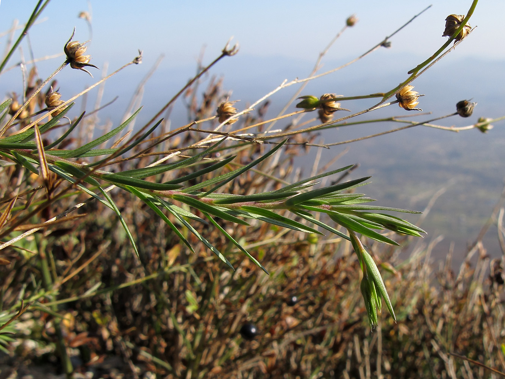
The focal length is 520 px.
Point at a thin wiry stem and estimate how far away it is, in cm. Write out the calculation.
Position in the image: (390, 131)
Endpoints: (329, 145), (457, 113)
Span in the image = sqrt((457 - 329)**2 + (145 - 113)**2) = 132 px
Physical span ~ 3.2 cm
Distance = focal length * physical span / span in the image = 520 * 3.2 / 132 = 12.6 cm
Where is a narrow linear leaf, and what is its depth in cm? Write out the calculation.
Position in the image: (169, 166)
Endpoints: (116, 174), (224, 138)
Span in the image = sqrt((224 - 116)**2 + (174 - 138)**2) = 114 px
Physical span ~ 2.2 cm
Distance = focal length * physical span / span in the image = 520 * 2.2 / 114 = 10.0 cm
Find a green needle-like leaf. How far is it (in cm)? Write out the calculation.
Position in the image: (243, 169)
Endpoints: (201, 195), (286, 140)
Span in the image = sqrt((286 - 201)**2 + (195 - 140)**2) = 101 px
Physical span ~ 2.0 cm
Distance = focal length * physical span / span in the image = 520 * 2.0 / 101 = 10.3 cm
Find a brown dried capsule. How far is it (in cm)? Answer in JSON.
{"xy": [77, 54], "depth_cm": 11.1}
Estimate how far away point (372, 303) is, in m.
0.10
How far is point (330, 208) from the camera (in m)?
0.10
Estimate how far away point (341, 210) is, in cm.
10.0
